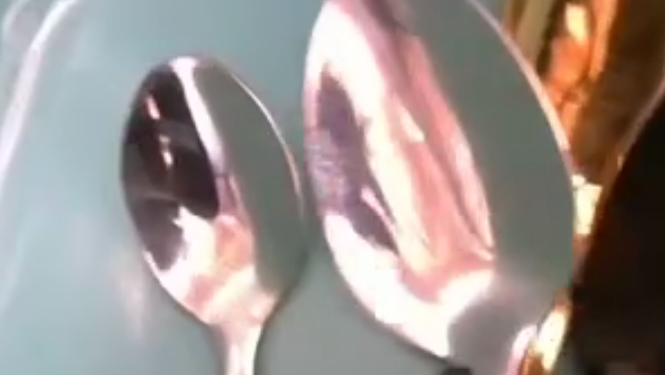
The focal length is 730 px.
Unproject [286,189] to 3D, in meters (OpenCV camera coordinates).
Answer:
(-0.007, 0.001, 0.130)

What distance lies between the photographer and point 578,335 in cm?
9.9

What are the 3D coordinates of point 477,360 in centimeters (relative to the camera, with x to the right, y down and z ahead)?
(2.1, 2.6, 10.5)

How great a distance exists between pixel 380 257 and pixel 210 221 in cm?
3.4

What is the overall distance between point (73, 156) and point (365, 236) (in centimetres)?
6.2

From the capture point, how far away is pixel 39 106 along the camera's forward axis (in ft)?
0.499

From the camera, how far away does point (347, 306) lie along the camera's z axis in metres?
0.124

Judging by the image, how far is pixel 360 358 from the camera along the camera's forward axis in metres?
0.122

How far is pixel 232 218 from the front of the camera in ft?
0.430

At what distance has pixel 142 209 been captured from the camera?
0.443 ft

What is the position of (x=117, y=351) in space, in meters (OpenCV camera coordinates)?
(-0.037, 0.029, 0.135)

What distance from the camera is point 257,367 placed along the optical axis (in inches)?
5.02

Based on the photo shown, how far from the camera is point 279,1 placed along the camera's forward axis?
0.141 meters

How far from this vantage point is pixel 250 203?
131mm
